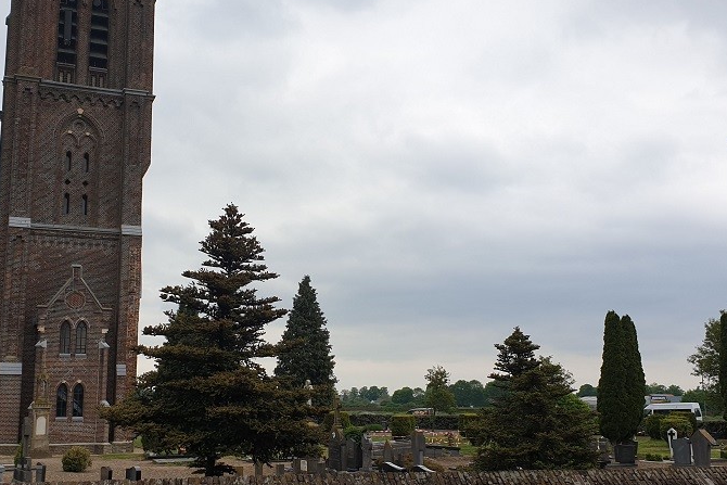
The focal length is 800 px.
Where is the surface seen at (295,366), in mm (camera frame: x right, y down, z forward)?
(-5274, 9526, 61697)

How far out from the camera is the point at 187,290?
19.0 meters

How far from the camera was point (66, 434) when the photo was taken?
39.3 m

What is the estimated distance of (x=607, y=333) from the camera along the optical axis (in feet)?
133

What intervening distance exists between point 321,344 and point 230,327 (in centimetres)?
4757

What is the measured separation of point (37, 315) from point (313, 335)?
28092mm

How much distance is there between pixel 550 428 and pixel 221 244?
28.2 feet

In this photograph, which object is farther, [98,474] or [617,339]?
[617,339]

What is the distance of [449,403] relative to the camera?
70470 millimetres

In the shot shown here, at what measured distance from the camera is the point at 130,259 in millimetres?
42968

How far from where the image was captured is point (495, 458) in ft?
57.2

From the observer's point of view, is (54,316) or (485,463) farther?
(54,316)

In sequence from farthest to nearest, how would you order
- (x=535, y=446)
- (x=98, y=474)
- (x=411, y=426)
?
(x=411, y=426), (x=98, y=474), (x=535, y=446)

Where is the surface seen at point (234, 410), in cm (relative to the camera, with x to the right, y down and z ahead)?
(-275, 358, 1695)

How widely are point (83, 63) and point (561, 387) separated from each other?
3708 centimetres

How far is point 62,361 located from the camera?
40353mm

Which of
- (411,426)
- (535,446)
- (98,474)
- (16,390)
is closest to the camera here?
(535,446)

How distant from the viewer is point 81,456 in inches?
1138

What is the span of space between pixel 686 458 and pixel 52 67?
3751 centimetres

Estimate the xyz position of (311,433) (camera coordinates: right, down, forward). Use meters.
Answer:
(-1.16, 4.25, 17.89)

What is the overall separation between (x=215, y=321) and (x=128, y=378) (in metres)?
25.1

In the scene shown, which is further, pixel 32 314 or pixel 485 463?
pixel 32 314

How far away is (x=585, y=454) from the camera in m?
17.6
